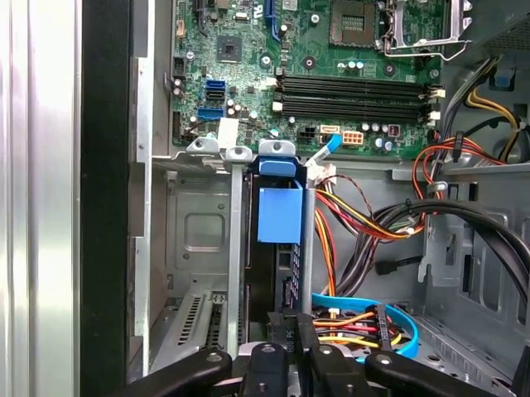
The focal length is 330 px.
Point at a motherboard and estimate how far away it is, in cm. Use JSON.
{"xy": [296, 70], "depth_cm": 30.0}
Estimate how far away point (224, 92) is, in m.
0.288
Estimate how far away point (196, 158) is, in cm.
17.5
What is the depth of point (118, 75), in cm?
13.5
